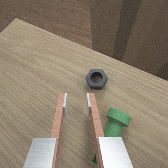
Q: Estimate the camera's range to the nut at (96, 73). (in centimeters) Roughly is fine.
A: About 16 cm.
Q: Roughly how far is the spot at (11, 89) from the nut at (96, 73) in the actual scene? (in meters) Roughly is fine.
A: About 0.14 m.
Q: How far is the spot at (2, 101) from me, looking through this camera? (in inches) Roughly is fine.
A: About 7 in.
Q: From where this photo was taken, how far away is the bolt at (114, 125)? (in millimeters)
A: About 123 mm.
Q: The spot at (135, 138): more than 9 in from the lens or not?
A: No.
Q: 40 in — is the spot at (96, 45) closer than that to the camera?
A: Yes.
